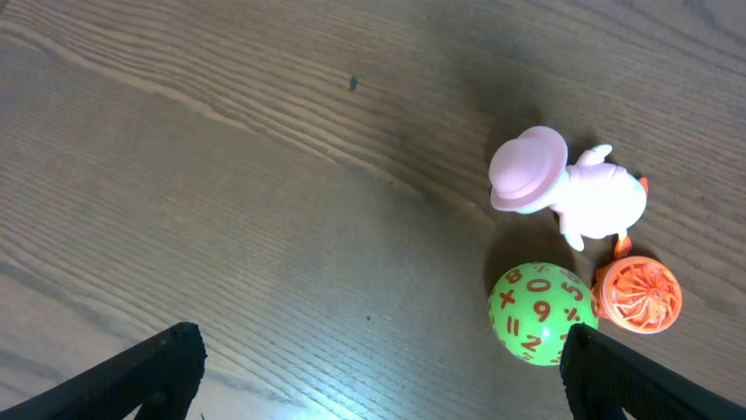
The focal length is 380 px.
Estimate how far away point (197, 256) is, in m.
0.310
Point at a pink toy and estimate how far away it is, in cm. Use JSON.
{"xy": [595, 194], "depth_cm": 25.7}
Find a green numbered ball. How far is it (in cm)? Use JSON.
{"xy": [540, 298], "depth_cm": 22.6}
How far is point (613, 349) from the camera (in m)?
0.079
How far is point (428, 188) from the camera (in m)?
0.308
